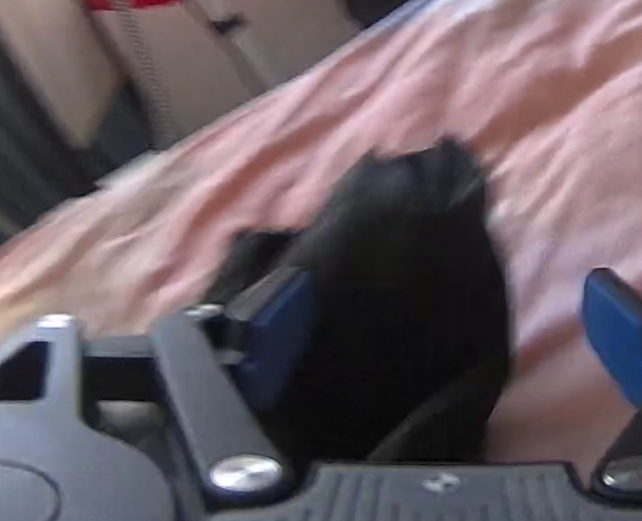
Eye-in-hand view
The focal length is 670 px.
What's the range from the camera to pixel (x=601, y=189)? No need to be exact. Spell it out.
twenty-nine centimetres
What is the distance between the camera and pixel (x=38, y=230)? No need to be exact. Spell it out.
fifty-six centimetres
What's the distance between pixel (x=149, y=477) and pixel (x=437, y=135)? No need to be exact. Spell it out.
thirty-three centimetres
